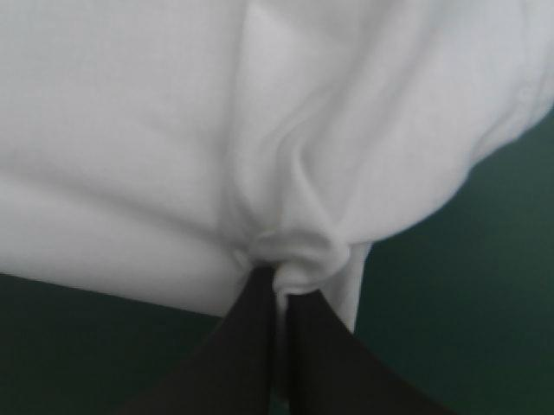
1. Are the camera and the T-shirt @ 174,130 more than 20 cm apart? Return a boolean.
false
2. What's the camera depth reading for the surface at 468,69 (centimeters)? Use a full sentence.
Along the camera's viewing axis, the surface at 468,69 is 12.3 cm out.
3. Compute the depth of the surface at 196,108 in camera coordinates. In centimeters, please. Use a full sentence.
The depth at the surface at 196,108 is 13.9 cm.
